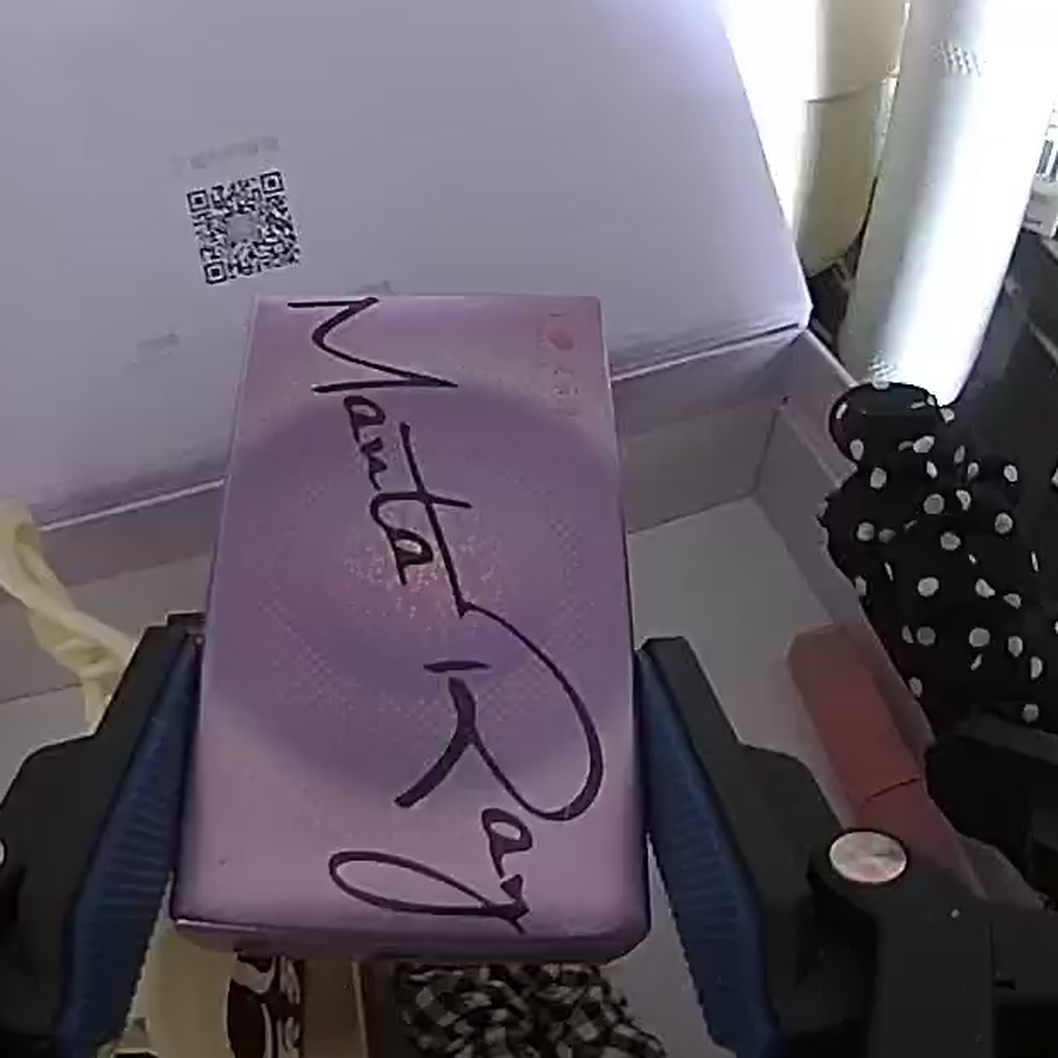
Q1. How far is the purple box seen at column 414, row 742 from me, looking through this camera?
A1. 11 cm.

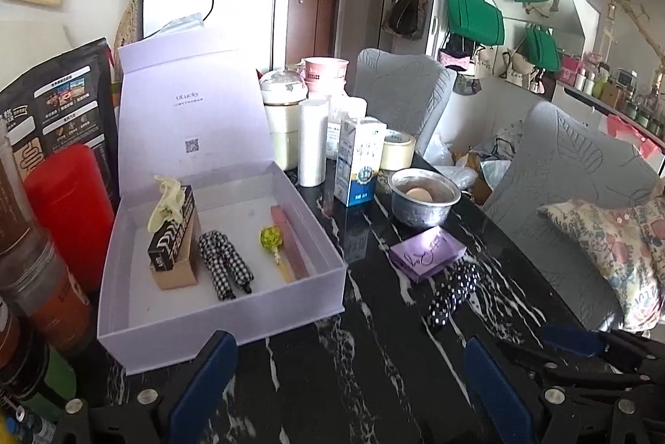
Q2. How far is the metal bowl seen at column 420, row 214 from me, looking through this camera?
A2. 36 cm.

